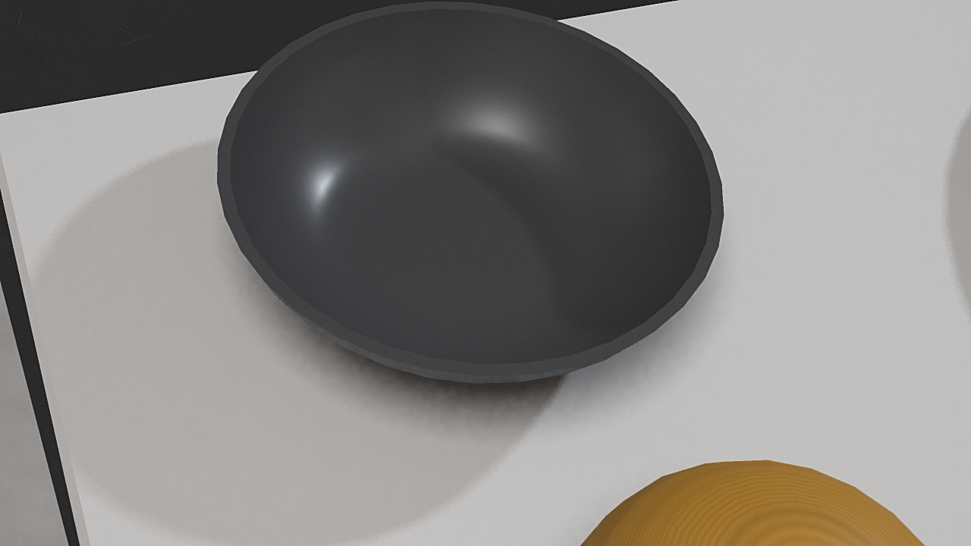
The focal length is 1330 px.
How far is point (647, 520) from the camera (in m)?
0.225
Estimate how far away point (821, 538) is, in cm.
21.6
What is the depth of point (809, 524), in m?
0.218
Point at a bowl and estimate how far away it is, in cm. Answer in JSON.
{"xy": [469, 191], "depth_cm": 34.3}
